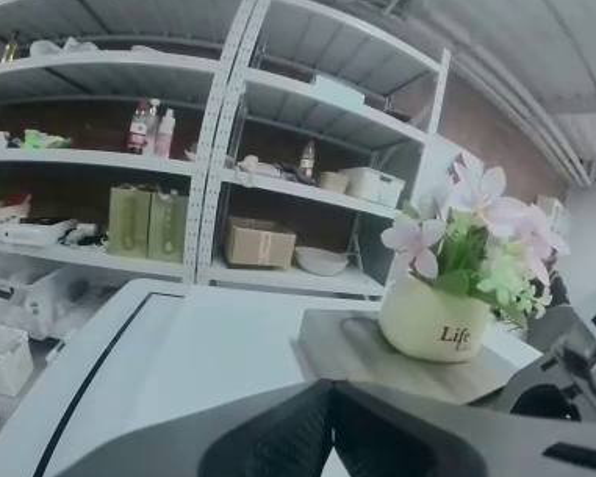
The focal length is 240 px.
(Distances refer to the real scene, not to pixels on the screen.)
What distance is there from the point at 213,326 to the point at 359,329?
188 mm

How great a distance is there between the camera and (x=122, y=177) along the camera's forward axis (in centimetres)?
135.2

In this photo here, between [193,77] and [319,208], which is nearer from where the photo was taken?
[193,77]

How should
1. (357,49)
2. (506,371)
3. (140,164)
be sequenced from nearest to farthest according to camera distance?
(506,371)
(140,164)
(357,49)

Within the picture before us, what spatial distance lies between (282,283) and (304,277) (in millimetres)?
117

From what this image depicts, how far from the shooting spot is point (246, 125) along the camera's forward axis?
1.462 metres

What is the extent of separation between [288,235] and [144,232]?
0.623 meters

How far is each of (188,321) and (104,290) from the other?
137.2 centimetres

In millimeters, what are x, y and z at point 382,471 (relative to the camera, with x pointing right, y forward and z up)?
(29, 58, -84)

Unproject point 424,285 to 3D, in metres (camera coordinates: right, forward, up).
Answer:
(0.124, 0.208, -0.044)

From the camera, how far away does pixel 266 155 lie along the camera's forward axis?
1.539 meters

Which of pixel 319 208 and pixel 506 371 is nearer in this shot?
pixel 506 371

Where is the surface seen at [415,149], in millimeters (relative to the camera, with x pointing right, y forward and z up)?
(628, 1176, 504)

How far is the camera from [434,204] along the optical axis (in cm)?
19.3

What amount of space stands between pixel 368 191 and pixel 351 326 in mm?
906

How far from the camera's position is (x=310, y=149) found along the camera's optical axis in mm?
1118

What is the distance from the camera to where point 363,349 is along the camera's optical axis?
8.42 inches

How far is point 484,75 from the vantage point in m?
1.527

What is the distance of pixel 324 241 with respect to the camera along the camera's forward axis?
1753mm

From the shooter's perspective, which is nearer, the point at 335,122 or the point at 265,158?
the point at 335,122

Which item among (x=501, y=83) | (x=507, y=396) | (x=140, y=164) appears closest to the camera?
(x=507, y=396)

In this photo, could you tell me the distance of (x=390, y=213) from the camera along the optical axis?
110.9cm

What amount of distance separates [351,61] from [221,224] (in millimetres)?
1270
